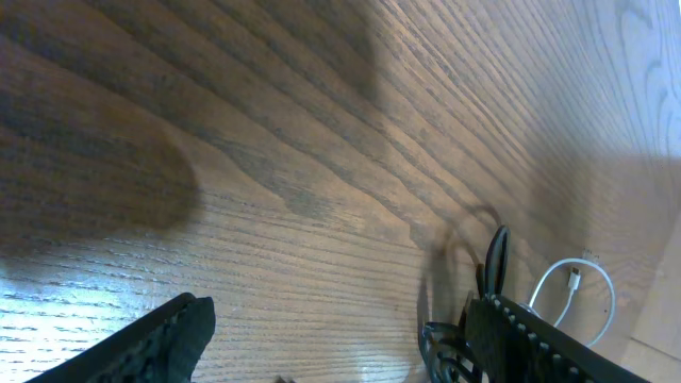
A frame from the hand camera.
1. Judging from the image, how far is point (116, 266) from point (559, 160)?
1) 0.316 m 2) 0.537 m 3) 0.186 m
1
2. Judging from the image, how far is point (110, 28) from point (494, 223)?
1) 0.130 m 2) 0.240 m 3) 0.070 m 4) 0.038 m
2
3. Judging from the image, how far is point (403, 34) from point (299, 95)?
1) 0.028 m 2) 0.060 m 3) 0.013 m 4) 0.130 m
2
